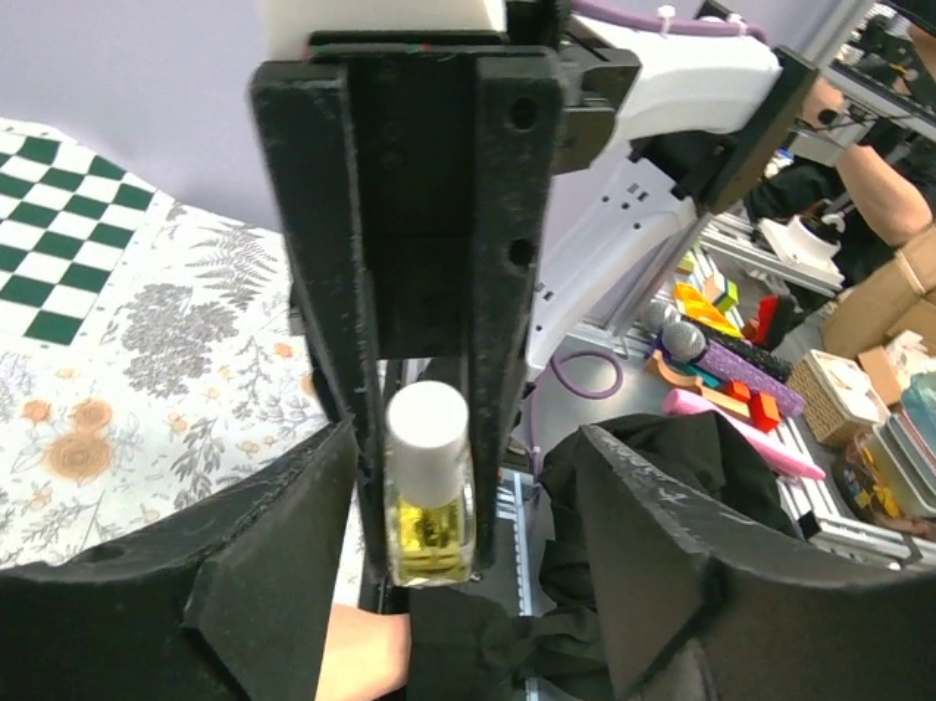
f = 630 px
Please work out how wide the white cap is.
=> ~0.6 inches.
what is distance of the bottle to the camera
=> ~5.7 inches.
Could you tell me how far apart the bottle seen at (431, 522) and the white cap seen at (426, 410) really are?
=> ~1.3 inches.
